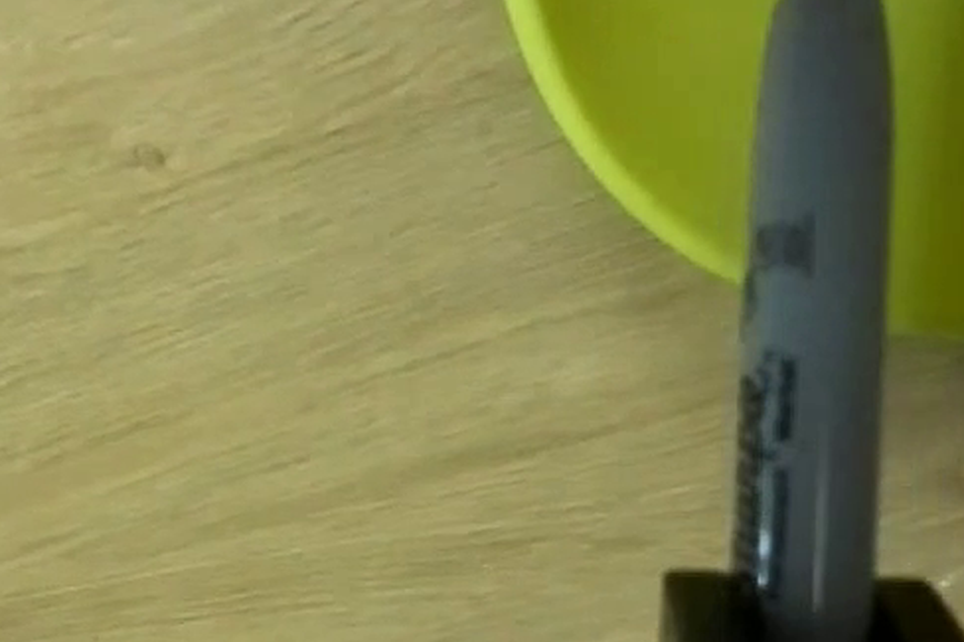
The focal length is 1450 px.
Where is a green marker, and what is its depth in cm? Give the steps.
Pixel: (820, 259)
Endpoints: (741, 382), (879, 387)
Apparent size = √((879 - 741)² + (387 - 382)²) = 138 px
Real size ≈ 1.5 cm
Distance = focal length × real size / apparent size = 1450 × 1.5 / 138 = 15.8 cm
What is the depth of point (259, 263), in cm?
36.8
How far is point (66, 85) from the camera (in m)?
0.335
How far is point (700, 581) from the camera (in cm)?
16.4
